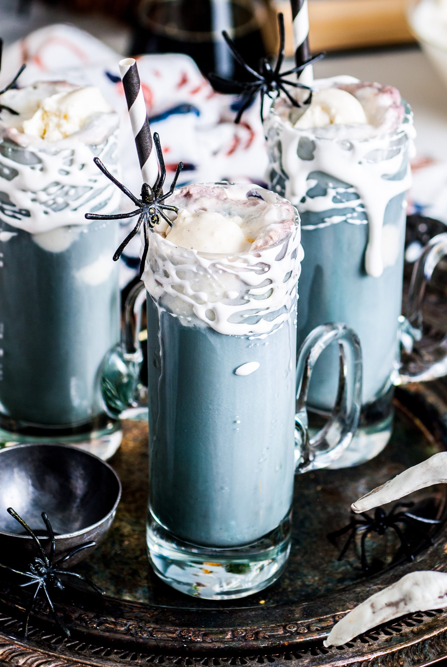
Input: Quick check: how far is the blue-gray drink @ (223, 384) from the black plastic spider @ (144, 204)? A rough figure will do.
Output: 7 centimeters.
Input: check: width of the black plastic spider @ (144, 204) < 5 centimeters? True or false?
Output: True.
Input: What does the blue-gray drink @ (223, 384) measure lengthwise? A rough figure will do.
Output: 16 centimeters.
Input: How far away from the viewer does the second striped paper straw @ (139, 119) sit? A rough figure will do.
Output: 47 centimeters.
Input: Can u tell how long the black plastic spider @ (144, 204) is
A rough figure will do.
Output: 5 centimeters.
